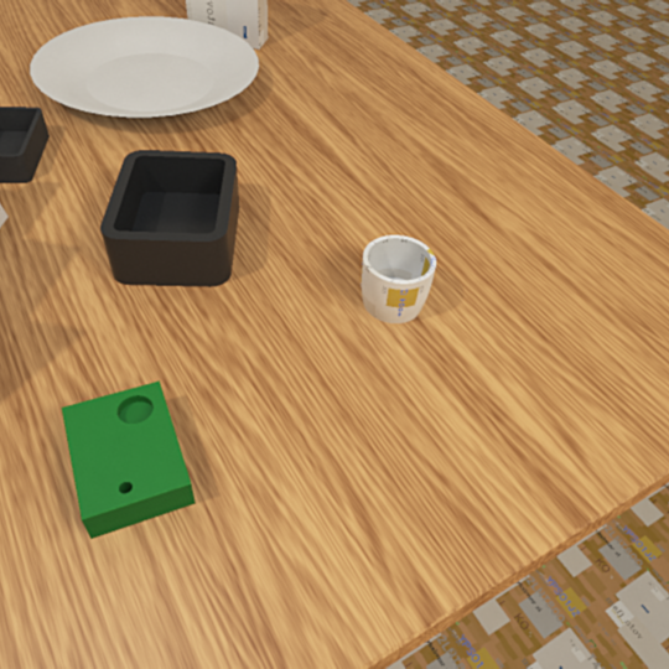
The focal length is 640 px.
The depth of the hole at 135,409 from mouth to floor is 0.006 meters.
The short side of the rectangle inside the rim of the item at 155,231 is 0.072 meters.
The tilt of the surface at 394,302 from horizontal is 87 deg.
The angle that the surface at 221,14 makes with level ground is 90 deg.
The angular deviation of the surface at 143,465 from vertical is 90 deg.
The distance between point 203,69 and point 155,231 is 0.291 meters.
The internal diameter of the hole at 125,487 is 0.007 meters.
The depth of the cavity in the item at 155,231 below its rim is 0.035 meters.
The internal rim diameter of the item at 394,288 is 0.046 meters.
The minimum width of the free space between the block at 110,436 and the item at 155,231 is 0.108 meters.
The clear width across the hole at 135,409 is 0.021 meters.
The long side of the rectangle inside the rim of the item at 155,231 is 0.097 meters.
